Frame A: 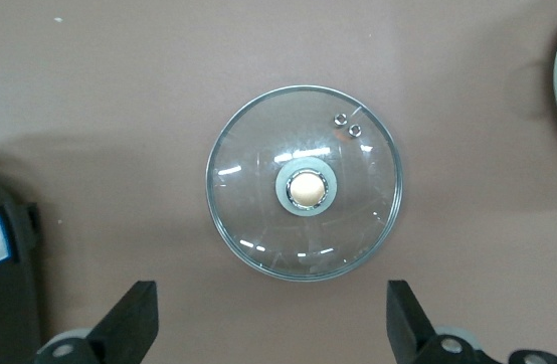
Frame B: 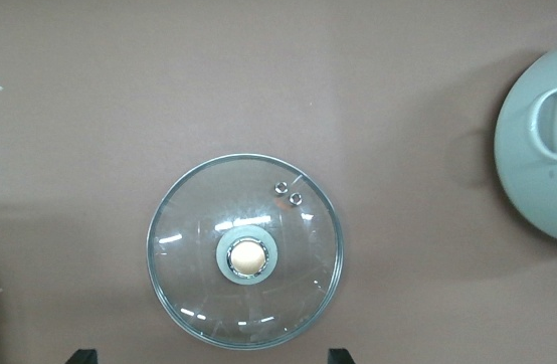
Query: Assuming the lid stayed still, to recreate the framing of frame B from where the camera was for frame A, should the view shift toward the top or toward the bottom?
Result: toward the top
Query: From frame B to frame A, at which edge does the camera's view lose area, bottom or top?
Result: top
